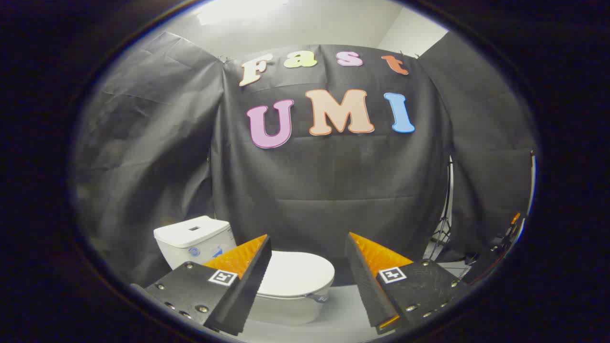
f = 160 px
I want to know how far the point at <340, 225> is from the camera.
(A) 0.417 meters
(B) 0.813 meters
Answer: B
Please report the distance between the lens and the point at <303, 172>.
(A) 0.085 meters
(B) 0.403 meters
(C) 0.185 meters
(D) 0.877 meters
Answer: D
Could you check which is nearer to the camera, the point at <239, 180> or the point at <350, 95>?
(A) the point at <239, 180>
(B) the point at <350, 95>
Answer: B
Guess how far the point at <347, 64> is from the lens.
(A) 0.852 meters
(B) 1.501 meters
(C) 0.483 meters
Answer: A
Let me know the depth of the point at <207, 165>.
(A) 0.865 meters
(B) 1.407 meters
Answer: A
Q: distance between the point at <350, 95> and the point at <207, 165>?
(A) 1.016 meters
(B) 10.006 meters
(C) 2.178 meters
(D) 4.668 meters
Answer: A
